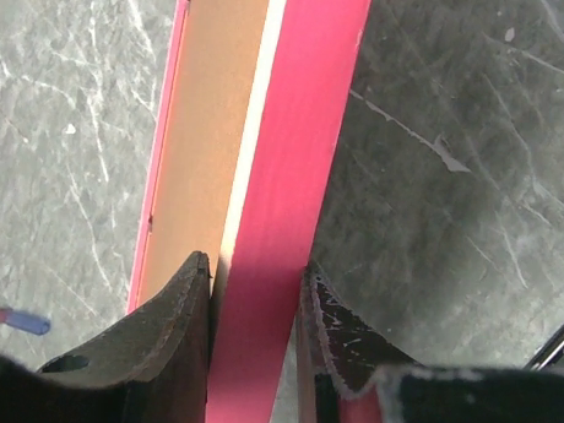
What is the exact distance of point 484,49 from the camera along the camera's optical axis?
0.340m

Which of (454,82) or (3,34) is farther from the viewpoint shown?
(3,34)

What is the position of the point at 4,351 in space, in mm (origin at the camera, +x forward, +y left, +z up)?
(590, 309, -156)

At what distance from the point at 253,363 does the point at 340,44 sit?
0.081 metres

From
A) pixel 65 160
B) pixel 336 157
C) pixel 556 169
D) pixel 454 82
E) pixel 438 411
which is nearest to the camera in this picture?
pixel 438 411

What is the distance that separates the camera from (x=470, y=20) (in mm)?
343

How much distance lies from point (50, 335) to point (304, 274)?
0.504 meters

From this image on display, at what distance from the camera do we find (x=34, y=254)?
555 mm

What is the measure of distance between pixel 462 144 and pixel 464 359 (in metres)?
0.146

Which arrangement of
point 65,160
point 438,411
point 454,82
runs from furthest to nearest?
point 65,160, point 454,82, point 438,411

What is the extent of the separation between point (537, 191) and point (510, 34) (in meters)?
0.101

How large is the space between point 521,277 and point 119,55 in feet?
1.258

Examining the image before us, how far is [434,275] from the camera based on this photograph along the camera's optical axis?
14.41 inches

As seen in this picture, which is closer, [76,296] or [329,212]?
[329,212]

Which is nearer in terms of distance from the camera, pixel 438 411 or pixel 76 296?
pixel 438 411

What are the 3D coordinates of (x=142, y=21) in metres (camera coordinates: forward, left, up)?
(0.468, 0.123, 0.169)

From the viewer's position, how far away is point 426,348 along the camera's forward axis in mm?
372

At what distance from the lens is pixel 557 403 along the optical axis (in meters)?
0.032

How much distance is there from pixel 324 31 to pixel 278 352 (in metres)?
0.080

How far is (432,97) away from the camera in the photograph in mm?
358

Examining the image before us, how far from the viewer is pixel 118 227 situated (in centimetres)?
49.8

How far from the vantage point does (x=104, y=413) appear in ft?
0.172

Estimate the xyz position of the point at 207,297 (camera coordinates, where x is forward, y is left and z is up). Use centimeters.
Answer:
(12.5, 1.7, -2.0)
